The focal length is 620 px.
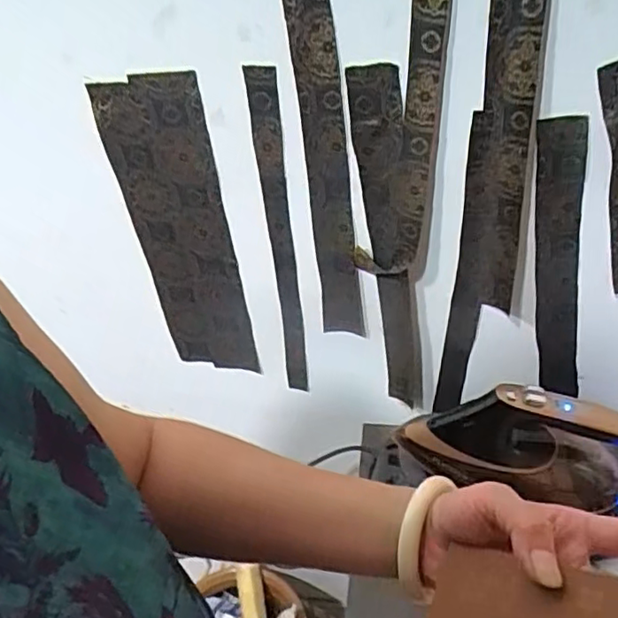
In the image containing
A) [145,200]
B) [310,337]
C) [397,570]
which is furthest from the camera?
[310,337]

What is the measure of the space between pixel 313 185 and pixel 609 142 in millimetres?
278

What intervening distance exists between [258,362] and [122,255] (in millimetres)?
224

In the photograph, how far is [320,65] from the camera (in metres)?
0.548

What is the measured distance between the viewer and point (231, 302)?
2.505 feet

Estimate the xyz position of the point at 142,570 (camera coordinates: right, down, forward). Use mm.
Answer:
(-67, 105, 247)

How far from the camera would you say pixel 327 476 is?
42.5 centimetres

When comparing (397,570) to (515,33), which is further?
(515,33)

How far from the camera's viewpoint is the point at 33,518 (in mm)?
220

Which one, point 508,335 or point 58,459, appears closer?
point 58,459

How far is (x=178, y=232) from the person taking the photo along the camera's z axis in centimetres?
70.5

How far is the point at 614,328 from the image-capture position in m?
0.692

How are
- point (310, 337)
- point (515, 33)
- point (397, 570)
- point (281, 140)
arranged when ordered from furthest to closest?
point (310, 337), point (281, 140), point (515, 33), point (397, 570)

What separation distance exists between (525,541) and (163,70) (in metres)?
0.509

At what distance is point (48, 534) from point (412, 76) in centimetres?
45.0

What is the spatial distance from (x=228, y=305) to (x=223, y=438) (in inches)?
13.20

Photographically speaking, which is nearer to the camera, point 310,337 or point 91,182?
point 91,182

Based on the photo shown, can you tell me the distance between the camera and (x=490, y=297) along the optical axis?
0.682 meters

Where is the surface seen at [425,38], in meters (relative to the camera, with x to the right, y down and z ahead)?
(0.097, -0.224, 0.510)

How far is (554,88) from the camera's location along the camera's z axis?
0.510m

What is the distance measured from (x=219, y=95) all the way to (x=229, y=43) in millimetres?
51

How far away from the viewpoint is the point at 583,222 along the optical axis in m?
0.604

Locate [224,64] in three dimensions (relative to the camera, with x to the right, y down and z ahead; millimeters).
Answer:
(-79, -228, 572)
